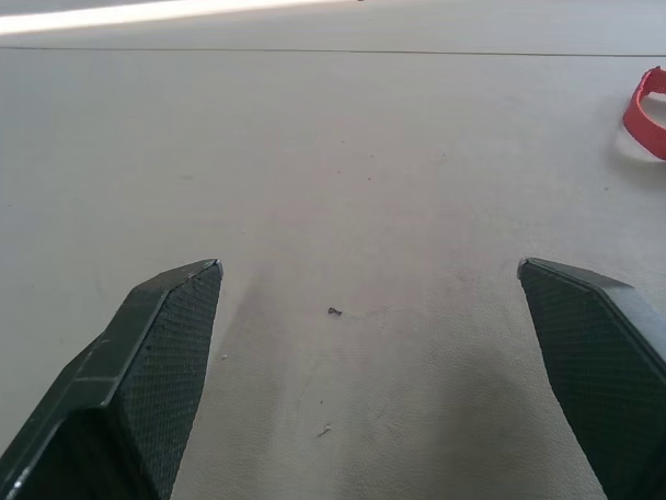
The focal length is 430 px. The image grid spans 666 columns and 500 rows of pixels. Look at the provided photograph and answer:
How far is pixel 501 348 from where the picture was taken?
104 millimetres

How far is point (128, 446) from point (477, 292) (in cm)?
9.0

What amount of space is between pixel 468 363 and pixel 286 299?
0.163ft

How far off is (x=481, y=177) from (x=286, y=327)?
0.277ft

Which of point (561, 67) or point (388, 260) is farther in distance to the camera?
point (561, 67)

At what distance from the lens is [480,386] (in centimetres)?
9.7

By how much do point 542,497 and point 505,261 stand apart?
0.062 m

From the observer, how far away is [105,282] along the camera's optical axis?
126 millimetres

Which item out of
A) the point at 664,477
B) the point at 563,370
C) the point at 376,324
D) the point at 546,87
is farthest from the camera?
the point at 546,87

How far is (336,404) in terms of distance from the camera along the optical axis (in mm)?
98

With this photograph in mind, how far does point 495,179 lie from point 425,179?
2.4 cm

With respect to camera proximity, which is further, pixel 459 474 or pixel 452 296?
pixel 452 296

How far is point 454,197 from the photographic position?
142 mm

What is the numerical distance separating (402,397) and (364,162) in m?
0.088

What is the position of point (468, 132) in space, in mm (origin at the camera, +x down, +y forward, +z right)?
(-45, 164, 52)

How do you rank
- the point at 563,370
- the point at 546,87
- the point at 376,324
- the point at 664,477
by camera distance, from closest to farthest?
1. the point at 664,477
2. the point at 563,370
3. the point at 376,324
4. the point at 546,87

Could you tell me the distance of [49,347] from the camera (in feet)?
0.365

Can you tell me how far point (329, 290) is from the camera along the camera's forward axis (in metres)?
0.120

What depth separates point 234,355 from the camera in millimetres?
108

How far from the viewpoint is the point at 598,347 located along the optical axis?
0.238 feet

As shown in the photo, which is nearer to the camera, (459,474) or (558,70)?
(459,474)

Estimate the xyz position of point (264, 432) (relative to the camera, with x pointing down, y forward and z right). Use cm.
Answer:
(4.0, 9.5, -1.5)

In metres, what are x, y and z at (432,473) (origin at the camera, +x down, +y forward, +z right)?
(0.045, 0.087, 0.020)
